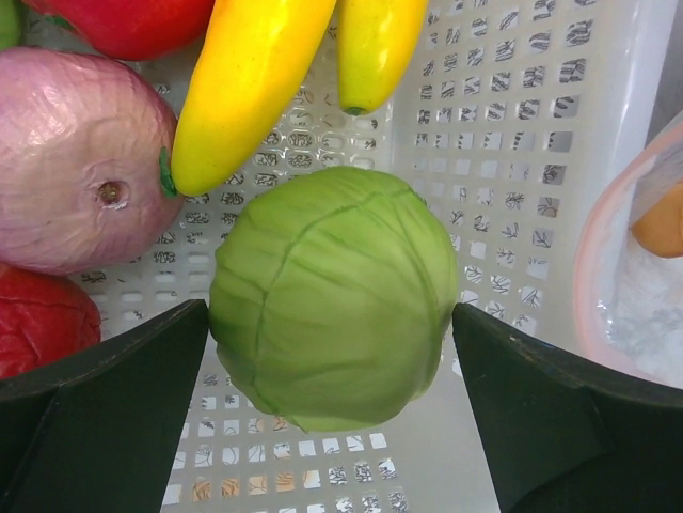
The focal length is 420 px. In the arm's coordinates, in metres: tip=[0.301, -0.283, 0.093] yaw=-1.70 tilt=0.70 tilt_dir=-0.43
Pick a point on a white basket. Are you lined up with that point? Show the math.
White basket: pixel (520, 109)
Going straight down, the gripper lands at: (329, 311)
Gap right in the picture ≈ 0.061 m
Gap up in the picture ≈ 0.069 m
Picture right, in the arm's axes = (cos(yaw), sin(yaw)) = (cos(-1.70), sin(-1.70)) = (-0.129, -0.992)
Picture up, in the arm's axes = (-sin(yaw), cos(yaw)) = (0.992, -0.129)
Move = gap right * picture right + gap up * picture up = 0.061 * (-0.129, -0.992) + 0.069 * (0.992, -0.129) = (0.061, -0.069) m
Goal = tip + move = (0.301, -0.283) + (0.061, -0.069) = (0.362, -0.352) m
Length of the move = sqrt(0.061^2 + (-0.069)^2) = 0.092 m
Lined up (within 0.02 m)? 0.092 >= 0.02, so no
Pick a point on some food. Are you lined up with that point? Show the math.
Food: pixel (333, 288)
Going straight down, the gripper lands at: (329, 311)
Gap right in the picture ≈ -0.004 m
Gap up in the picture ≈ 0.017 m
Picture right, in the arm's axes = (cos(yaw), sin(yaw)) = (cos(-1.70), sin(-1.70)) = (-0.129, -0.992)
Picture up, in the arm's axes = (-sin(yaw), cos(yaw)) = (0.992, -0.129)
Move = gap right * picture right + gap up * picture up = -0.004 * (-0.129, -0.992) + 0.017 * (0.992, -0.129) = (0.017, 0.002) m
Goal = tip + move = (0.301, -0.283) + (0.017, 0.002) = (0.318, -0.281) m
Length of the move = sqrt(0.017^2 + 0.002^2) = 0.017 m
Lined up (within 0.02 m)? 0.017 < 0.02, so yes
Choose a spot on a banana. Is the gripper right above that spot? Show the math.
Banana: pixel (261, 43)
Going straight down, the gripper lands at: (329, 311)
Gap right in the picture ≈ -0.021 m
Gap up in the picture ≈ 0.085 m
Picture right, in the arm's axes = (cos(yaw), sin(yaw)) = (cos(-1.70), sin(-1.70)) = (-0.129, -0.992)
Picture up, in the arm's axes = (-sin(yaw), cos(yaw)) = (0.992, -0.129)
Move = gap right * picture right + gap up * picture up = -0.021 * (-0.129, -0.992) + 0.085 * (0.992, -0.129) = (0.087, 0.010) m
Goal = tip + move = (0.301, -0.283) + (0.087, 0.010) = (0.388, -0.273) m
Length of the move = sqrt(0.087^2 + 0.010^2) = 0.088 m
Lined up (within 0.02 m)? 0.088 >= 0.02, so no
